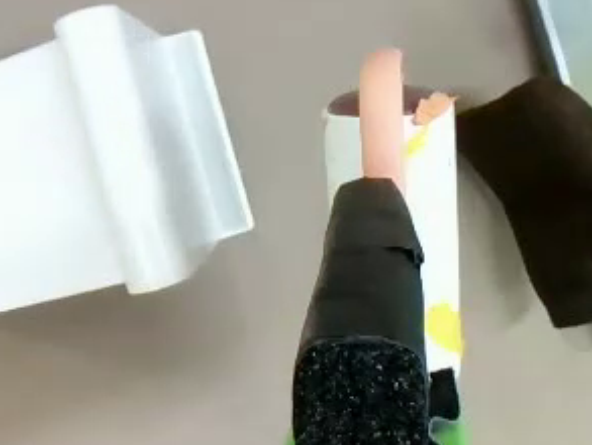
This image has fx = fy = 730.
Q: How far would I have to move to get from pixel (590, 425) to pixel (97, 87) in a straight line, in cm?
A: Straight line: 48.6 cm.
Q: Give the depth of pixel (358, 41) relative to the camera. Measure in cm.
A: Around 44.2 cm.
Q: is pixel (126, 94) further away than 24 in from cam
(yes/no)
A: no
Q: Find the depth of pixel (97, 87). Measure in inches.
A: Looks like 10.2 in.
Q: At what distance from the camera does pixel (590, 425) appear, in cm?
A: Roughly 55.9 cm.
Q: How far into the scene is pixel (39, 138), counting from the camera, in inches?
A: 11.2 in or so.
